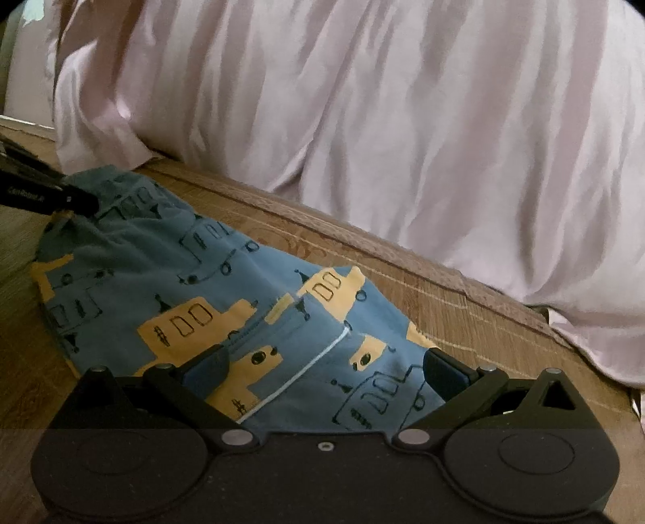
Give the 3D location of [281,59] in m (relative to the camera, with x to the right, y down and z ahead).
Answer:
(-0.059, -0.283, 0.310)

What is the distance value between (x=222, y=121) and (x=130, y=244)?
0.25 meters

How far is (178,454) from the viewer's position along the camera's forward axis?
4.7cm

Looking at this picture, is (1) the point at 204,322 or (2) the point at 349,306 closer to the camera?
(1) the point at 204,322

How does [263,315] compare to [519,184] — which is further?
[519,184]

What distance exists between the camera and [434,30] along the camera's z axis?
22.9cm

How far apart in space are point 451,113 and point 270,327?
292mm

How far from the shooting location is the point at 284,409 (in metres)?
0.14

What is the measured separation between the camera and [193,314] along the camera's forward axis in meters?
0.17

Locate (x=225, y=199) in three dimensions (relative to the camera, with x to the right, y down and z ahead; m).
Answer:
(-0.118, -0.093, 0.328)

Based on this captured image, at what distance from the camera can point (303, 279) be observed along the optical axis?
22.6 cm

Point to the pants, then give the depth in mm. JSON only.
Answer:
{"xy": [169, 282], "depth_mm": 185}

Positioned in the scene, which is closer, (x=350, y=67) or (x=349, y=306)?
(x=349, y=306)

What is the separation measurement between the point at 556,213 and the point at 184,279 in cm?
40.6

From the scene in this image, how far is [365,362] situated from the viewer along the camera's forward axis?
179 millimetres

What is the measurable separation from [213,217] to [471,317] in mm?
286

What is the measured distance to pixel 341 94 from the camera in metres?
0.30

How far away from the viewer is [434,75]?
0.26 meters
